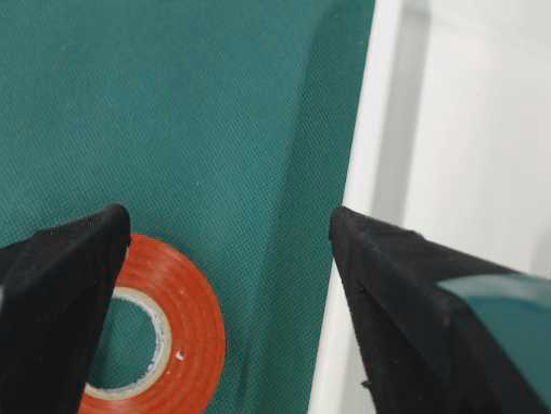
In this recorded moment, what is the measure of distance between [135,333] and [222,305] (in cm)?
3.4

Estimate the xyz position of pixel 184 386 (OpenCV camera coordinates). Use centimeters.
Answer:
(-3.0, 6.0, 23.6)

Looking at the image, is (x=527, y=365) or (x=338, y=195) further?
(x=338, y=195)

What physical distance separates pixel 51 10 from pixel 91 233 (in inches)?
6.71

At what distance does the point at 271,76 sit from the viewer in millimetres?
290

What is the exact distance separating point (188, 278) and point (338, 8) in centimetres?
14.1

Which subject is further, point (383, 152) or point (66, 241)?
point (383, 152)

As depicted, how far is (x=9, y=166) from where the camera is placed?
25.2cm

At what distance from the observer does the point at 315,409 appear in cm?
22.6

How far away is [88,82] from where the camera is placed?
0.267m

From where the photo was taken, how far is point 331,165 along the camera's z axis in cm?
29.0

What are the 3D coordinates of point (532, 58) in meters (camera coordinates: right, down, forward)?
(0.119, -0.069, 0.331)

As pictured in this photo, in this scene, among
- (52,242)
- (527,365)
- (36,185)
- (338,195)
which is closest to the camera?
(527,365)

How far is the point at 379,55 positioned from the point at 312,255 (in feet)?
0.265

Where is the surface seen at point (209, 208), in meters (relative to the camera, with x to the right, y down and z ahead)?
(-0.025, 0.000, 0.271)

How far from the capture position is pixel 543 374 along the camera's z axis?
0.260 ft

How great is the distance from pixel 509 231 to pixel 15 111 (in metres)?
0.208

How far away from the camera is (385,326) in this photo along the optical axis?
5.06 inches

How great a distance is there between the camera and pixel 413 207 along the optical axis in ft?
0.968

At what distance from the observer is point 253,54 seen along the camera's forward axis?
0.290m

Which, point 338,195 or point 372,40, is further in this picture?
point 338,195

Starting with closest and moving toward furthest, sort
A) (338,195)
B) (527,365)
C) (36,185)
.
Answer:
(527,365) < (36,185) < (338,195)

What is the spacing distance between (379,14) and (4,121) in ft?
0.471
